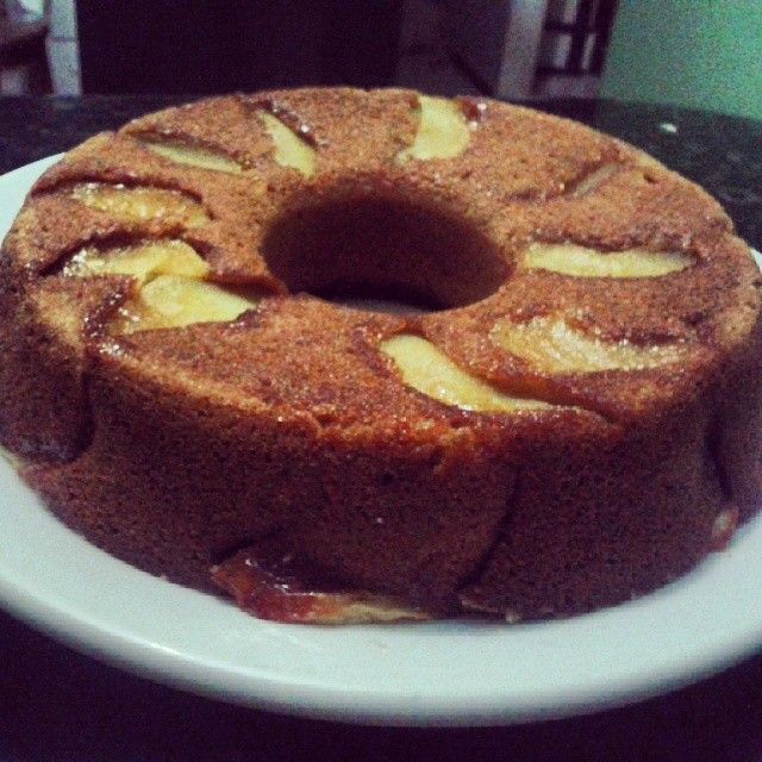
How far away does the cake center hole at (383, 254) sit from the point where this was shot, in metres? About 0.528 metres from the camera.
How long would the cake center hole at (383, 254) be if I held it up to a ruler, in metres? I'd put the cake center hole at (383, 254) at 0.075 metres.
